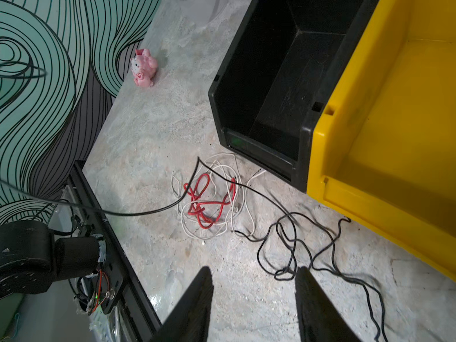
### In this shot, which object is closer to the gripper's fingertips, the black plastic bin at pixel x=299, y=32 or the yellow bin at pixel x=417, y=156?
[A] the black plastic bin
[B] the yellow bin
[B]

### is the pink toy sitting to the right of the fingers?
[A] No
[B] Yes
[A]

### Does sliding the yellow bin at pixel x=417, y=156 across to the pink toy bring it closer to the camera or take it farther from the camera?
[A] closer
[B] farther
[B]

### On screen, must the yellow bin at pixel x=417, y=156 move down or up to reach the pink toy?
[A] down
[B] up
[B]

